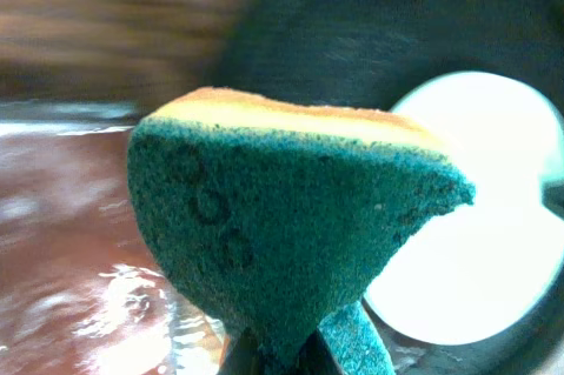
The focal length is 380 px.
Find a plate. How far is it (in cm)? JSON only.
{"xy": [478, 212], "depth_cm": 29.0}
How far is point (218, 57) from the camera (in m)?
0.214
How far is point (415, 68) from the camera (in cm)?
25.2
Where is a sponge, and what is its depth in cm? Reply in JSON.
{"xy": [290, 212], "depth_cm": 7.0}
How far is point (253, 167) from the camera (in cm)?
6.6
